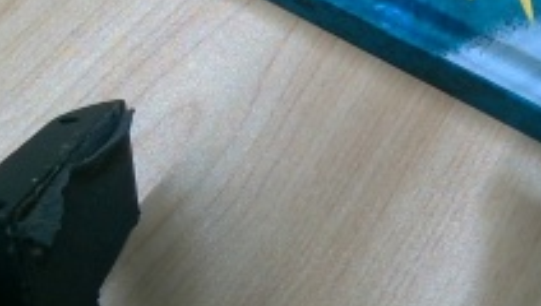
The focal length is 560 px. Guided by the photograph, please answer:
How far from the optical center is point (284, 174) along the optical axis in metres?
0.108

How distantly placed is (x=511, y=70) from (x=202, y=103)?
0.197 ft

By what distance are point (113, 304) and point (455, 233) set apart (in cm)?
6.3

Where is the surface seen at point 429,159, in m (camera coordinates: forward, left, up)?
(0.108, -0.032, -0.001)

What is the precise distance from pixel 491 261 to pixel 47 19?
0.106m

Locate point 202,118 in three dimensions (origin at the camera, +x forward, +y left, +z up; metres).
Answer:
(0.114, 0.013, 0.007)

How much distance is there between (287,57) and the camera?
0.389ft

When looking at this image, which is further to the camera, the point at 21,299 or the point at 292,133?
the point at 292,133

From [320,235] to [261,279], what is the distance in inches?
0.52

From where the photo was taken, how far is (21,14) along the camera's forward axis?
0.127m

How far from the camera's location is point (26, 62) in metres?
0.122

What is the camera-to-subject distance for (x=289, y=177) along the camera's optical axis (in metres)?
0.108

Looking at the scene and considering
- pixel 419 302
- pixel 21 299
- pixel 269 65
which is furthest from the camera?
pixel 269 65

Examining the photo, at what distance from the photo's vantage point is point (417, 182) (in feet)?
0.347

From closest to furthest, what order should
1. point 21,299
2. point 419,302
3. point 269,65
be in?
point 21,299 → point 419,302 → point 269,65

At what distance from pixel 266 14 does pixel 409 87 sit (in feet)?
0.117

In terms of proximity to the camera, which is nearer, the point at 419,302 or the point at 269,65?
the point at 419,302

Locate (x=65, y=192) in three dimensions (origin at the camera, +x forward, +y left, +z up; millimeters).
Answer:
(70, 25, -5)

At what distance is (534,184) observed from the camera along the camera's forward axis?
0.104m

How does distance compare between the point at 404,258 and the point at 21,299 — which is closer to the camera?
the point at 21,299

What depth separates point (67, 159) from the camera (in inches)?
2.84

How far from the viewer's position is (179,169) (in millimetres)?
109

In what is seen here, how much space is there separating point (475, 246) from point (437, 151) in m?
0.020
